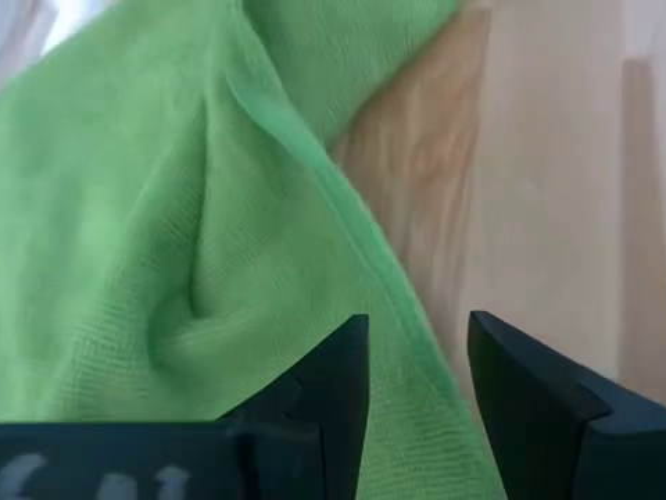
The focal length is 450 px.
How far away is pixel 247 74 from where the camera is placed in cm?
16.5

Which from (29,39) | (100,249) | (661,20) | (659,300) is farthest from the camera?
(29,39)

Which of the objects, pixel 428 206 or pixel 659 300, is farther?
pixel 428 206

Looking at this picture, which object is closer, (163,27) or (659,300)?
(659,300)

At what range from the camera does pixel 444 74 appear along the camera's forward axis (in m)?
0.165

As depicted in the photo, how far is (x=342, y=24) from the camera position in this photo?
168 mm

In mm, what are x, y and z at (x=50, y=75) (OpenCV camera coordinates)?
(-139, -86, 234)

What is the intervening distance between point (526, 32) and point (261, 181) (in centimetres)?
11.2

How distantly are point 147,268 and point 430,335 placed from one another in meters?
0.101

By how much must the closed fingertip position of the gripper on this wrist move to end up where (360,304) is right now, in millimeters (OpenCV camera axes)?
(-12, -3, 31)

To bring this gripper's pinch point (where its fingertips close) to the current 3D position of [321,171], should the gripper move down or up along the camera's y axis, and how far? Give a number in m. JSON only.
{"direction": "up", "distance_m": 0.046}

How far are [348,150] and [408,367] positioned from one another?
0.272 ft

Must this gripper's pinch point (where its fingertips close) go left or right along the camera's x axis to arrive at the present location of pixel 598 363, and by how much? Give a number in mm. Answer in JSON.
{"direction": "right", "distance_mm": 53}

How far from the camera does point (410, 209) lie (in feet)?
0.498

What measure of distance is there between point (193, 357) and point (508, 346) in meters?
0.112

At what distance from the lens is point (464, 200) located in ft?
0.480

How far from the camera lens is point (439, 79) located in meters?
0.165

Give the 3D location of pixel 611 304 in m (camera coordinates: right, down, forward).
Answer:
(0.079, 0.016, 0.120)

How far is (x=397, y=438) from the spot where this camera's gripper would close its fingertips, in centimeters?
3.6

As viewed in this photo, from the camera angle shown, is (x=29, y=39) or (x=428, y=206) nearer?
(x=428, y=206)

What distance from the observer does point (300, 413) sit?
2.39 inches

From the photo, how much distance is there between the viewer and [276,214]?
0.523 feet

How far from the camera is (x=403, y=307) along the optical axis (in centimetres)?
13.3

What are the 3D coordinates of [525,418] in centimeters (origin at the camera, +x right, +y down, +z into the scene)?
(3.2, 2.8, 7.1)

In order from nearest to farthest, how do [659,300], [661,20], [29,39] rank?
[659,300], [661,20], [29,39]

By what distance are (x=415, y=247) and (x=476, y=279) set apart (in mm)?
23

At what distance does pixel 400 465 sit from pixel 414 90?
0.420 feet
